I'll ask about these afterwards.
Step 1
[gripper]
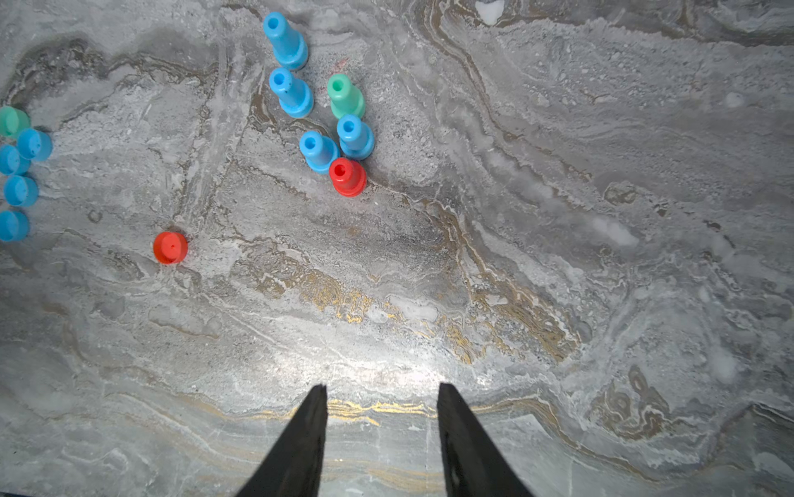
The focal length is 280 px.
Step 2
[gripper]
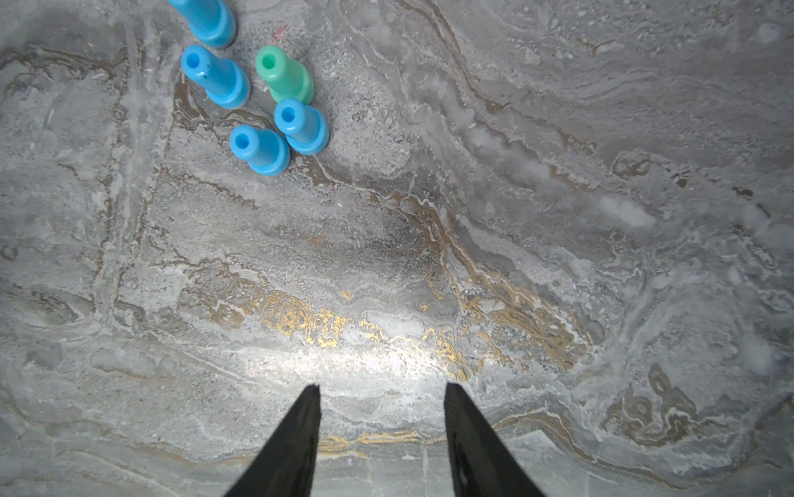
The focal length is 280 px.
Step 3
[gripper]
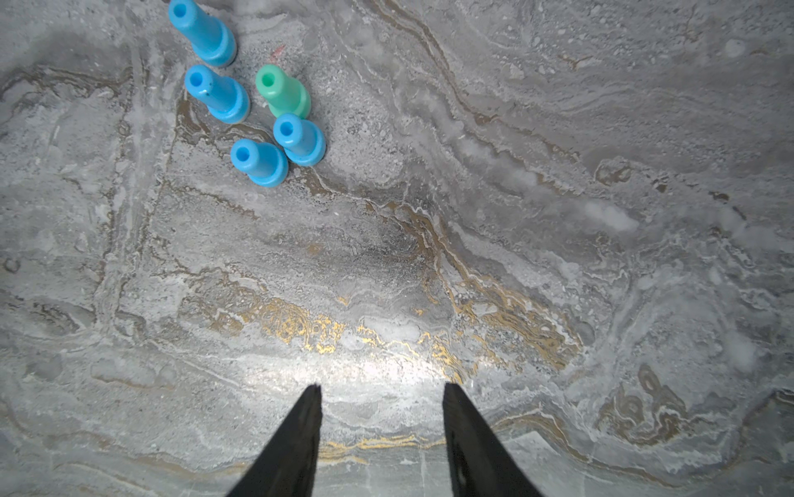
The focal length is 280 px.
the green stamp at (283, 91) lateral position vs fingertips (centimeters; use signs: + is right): -6
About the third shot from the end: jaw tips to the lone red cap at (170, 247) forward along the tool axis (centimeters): 15
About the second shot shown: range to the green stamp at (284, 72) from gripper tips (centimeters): 16
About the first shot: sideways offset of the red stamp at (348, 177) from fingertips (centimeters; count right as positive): -3
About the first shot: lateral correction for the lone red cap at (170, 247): left
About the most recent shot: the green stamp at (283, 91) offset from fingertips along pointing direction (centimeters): 11
